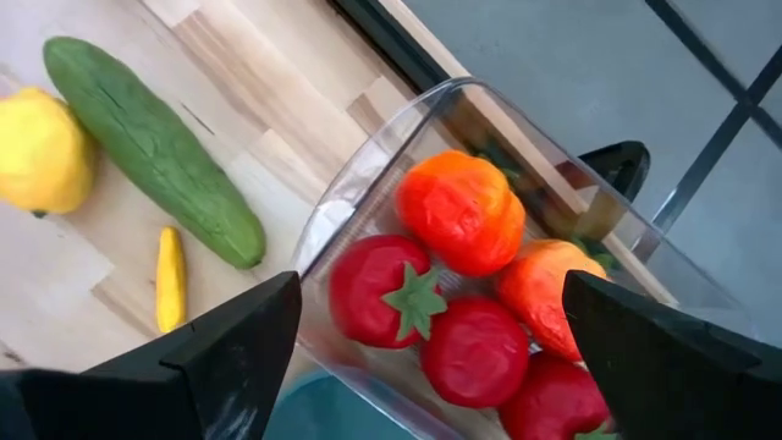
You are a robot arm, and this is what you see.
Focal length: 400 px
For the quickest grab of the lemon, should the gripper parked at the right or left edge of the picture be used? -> left
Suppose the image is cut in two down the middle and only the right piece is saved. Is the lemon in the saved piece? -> no
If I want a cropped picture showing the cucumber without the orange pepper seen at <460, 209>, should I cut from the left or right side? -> right
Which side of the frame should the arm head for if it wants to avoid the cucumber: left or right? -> right
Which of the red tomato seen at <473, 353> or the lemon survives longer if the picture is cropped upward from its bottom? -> the lemon
